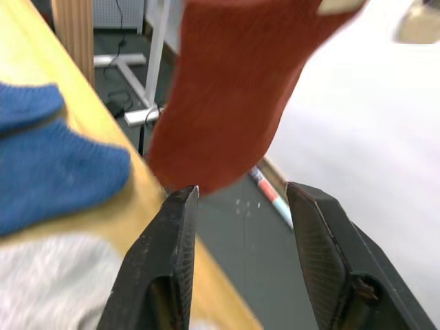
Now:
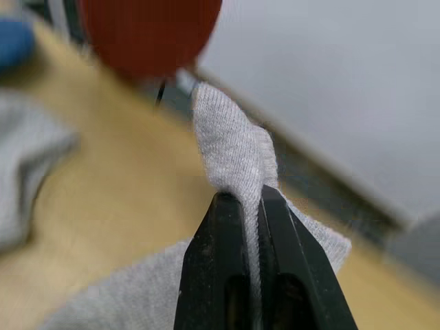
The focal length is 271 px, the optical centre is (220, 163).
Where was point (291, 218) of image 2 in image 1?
on the gripper
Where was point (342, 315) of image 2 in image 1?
on the gripper
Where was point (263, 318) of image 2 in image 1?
on the gripper
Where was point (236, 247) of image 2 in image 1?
on the gripper
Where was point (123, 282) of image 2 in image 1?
out of view
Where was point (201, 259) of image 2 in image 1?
on the gripper
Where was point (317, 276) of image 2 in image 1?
on the gripper
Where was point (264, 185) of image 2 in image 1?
on the gripper
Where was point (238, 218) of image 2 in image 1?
on the gripper
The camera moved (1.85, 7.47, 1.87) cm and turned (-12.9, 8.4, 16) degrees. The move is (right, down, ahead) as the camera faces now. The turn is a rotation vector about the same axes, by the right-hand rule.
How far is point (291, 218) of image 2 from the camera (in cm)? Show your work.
In image 1: it moves with the camera, so can't triangulate
Depth by eye ≈ 7.3 cm
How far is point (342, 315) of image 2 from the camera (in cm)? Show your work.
In image 1: it moves with the camera, so can't triangulate
Depth by eye ≈ 5.4 cm
